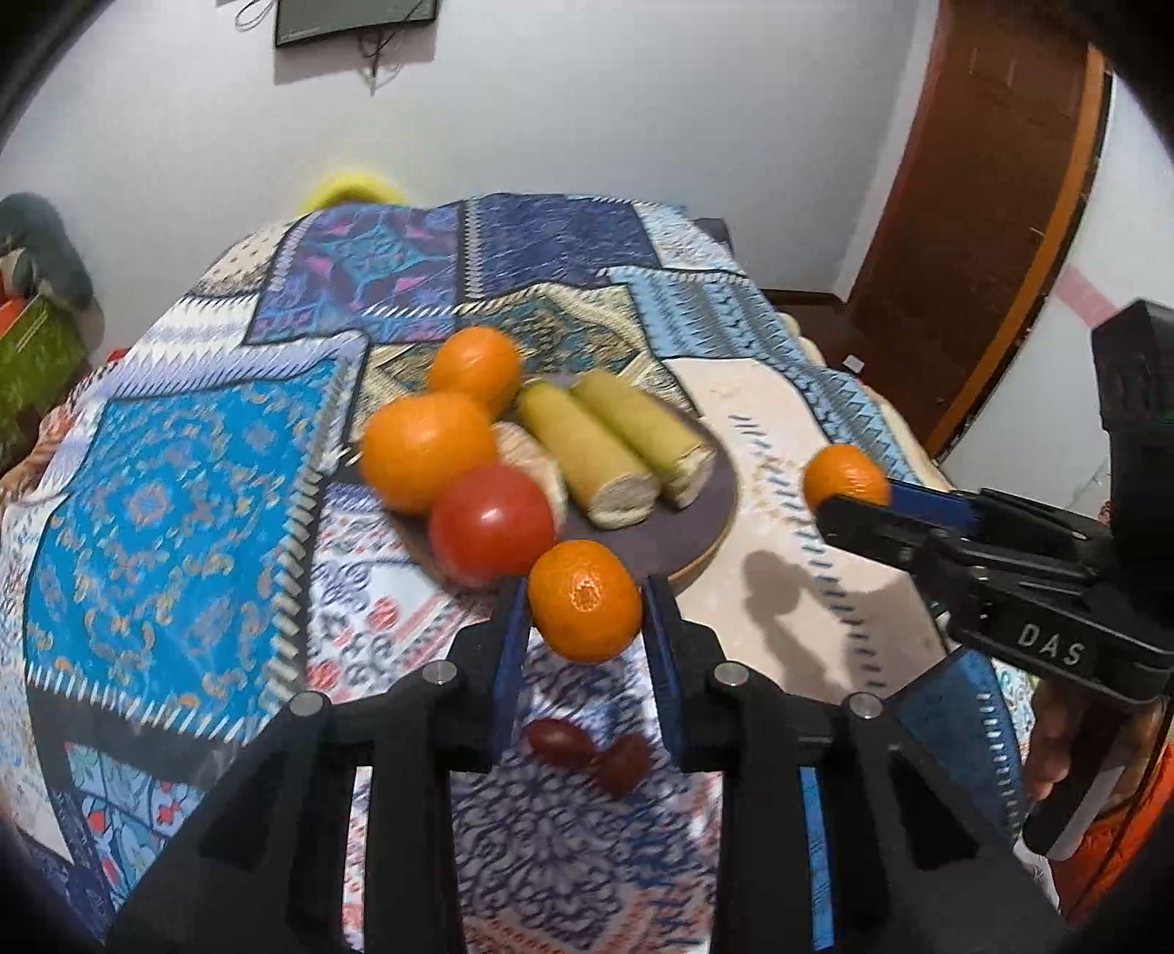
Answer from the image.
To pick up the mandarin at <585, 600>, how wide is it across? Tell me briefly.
About 27 millimeters.
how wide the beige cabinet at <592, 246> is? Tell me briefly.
I don't see any beige cabinet in this image.
